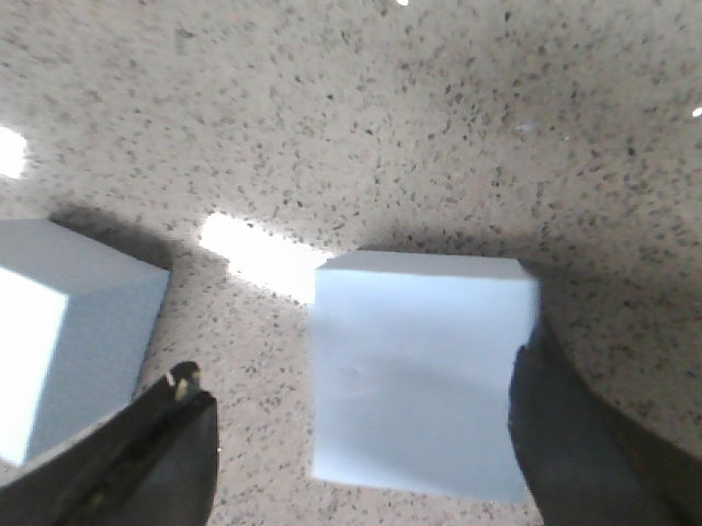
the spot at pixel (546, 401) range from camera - 9.6 cm
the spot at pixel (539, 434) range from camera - 10.1 cm
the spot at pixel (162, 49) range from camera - 20.7 cm
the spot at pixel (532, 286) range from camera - 13.3 cm
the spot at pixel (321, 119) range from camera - 19.9 cm
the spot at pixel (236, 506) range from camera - 21.9 cm
